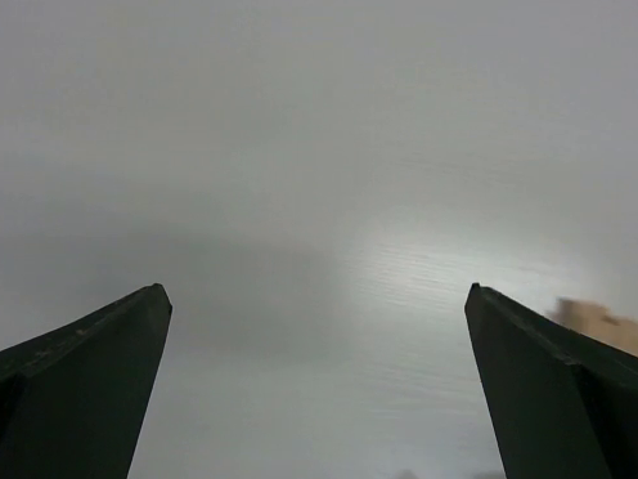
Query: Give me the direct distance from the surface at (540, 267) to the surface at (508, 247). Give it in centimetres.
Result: Around 2.9 cm
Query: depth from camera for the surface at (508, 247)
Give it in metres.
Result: Around 0.370 m
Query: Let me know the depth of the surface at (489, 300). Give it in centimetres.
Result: Around 12.5 cm
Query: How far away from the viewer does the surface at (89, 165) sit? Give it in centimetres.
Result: Around 36.6 cm
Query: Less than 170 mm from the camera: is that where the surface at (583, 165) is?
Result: No
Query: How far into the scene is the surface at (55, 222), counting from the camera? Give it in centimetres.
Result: Around 36.4 cm
